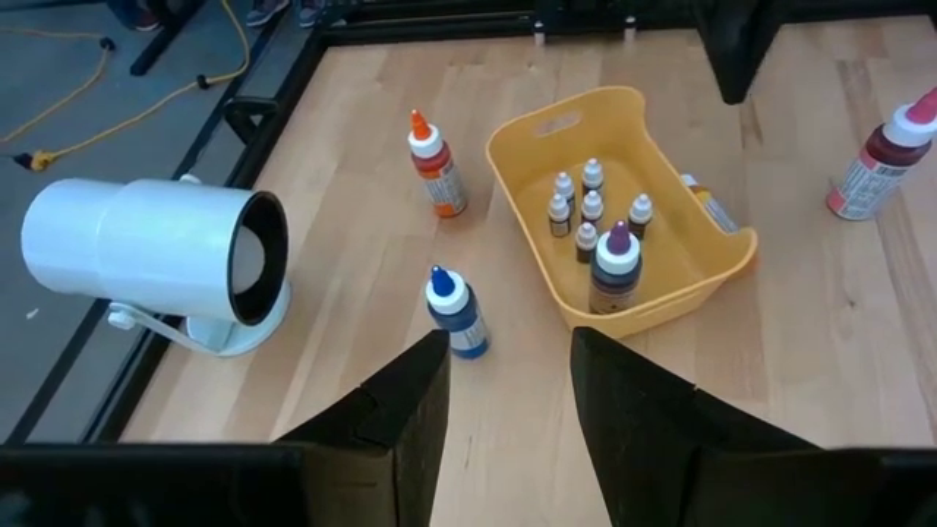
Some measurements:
[request] What are the camera-frame x, y, z coordinates of the big white cylinder, in millimetres? The axes are x right, y down, z forward.
[reply] (-230, -18, 325)
